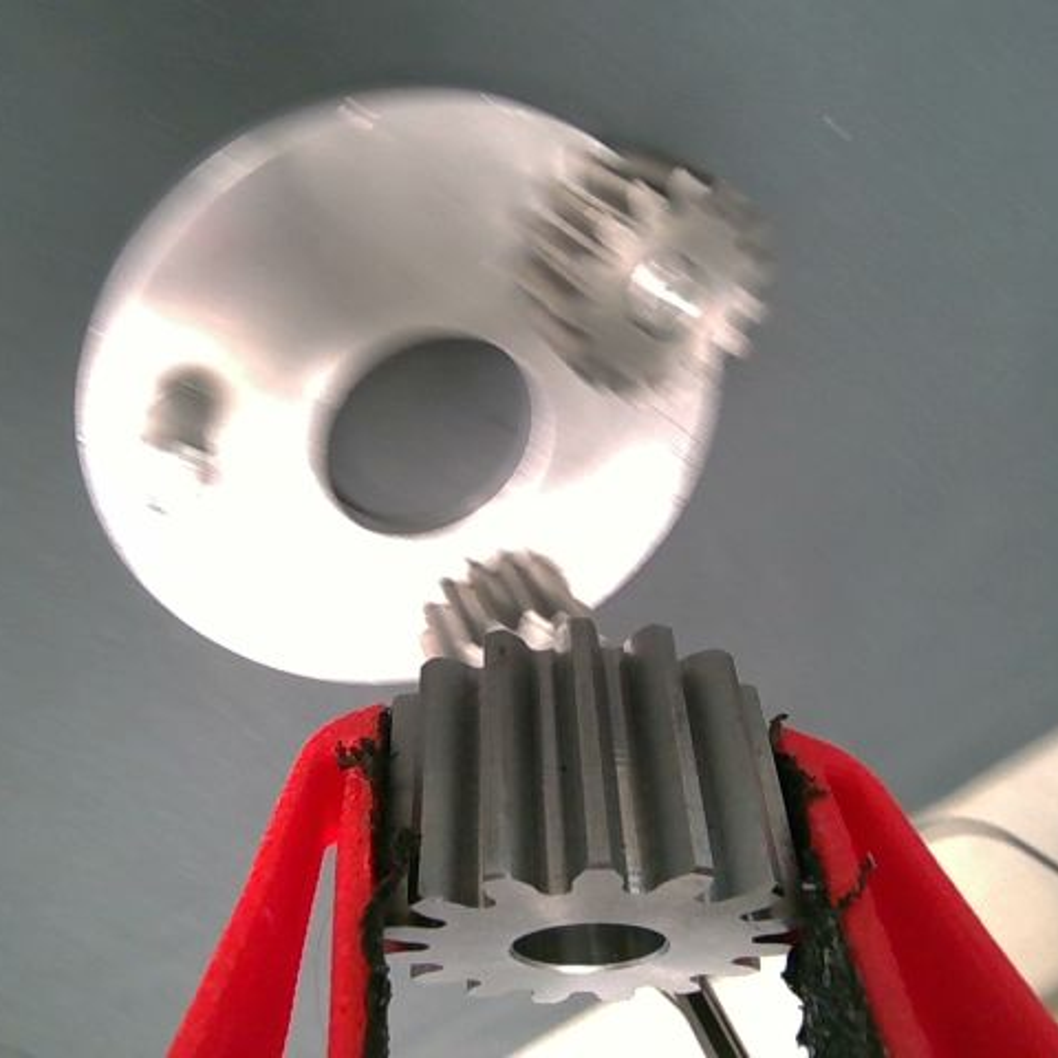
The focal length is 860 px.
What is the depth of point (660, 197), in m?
0.146
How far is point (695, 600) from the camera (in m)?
0.261
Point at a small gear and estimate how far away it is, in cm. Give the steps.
Position in the image: (642, 276)
Opposite edges: (620, 390), (669, 164)
Apparent size = sqrt((669 - 620)**2 + (390 - 164)**2) = 231 px
Physical size ~ 4.1 cm
Depth = focal length * physical size / apparent size = 860 * 4.1 / 231 = 15.3 cm
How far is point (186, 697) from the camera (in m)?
0.213
